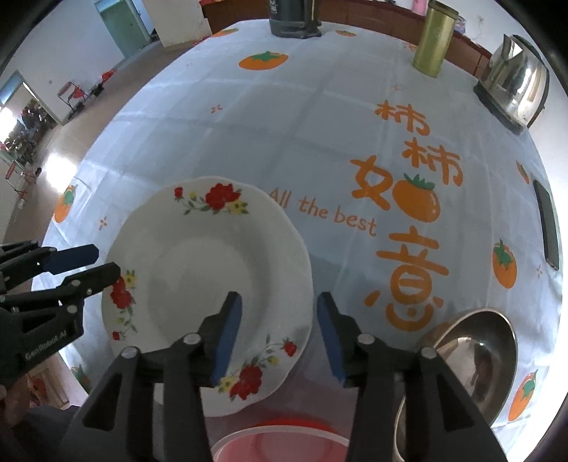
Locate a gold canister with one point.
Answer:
(435, 38)

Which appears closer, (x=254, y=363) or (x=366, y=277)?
(x=254, y=363)

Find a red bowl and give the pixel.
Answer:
[280, 444]

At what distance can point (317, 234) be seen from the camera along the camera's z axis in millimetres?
182

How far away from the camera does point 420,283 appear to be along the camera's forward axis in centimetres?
15.8

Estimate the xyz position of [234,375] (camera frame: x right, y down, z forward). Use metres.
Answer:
(-0.029, 0.089, 0.126)

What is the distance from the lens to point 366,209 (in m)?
0.184

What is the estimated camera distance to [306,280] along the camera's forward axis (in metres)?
0.129

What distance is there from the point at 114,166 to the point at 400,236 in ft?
1.272

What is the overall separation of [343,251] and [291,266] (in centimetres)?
6.0

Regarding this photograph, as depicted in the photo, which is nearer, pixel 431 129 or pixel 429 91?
pixel 431 129

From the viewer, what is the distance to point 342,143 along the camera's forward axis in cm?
21.0

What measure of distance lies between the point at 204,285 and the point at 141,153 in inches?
8.90

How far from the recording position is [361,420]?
4.1 cm

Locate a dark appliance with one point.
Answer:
[294, 17]

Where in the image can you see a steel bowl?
(476, 359)

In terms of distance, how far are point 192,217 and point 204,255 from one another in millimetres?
33

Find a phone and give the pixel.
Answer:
(548, 223)

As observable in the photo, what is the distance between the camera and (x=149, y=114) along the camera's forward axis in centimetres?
28.0

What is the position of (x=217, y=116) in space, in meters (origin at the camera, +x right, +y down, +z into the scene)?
(-0.080, -0.168, 0.246)

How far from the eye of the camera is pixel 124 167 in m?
0.245

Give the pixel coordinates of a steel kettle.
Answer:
[511, 85]

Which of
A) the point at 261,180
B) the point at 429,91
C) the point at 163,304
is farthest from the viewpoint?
the point at 429,91
